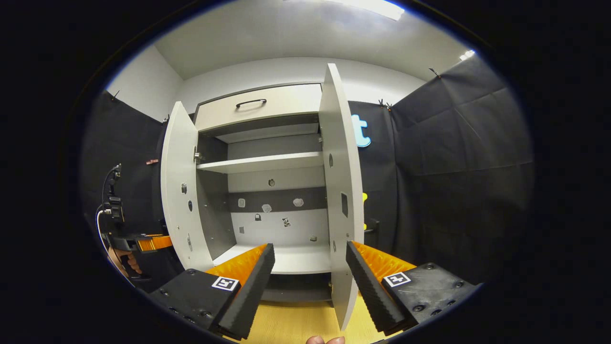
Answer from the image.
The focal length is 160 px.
1. From the camera's point of view, how much farther is the surface at (383, 218) than the drawer at (260, 107)?
0.475 metres.
2. Which is more close to camera, the surface at (393, 127) or the surface at (227, 206)?
The surface at (227, 206).
3. Calculate the distance from the surface at (210, 196) to the drawer at (260, 107).
0.470 metres.
4. Next, the distance between the surface at (393, 127) and the surface at (227, 206).
1.293 metres.
5. Depth to the surface at (233, 282), please.
0.065 metres.
6. camera to the surface at (188, 123) longer than camera to the surface at (238, 263)? Write 1 for yes and 0 for no.
1
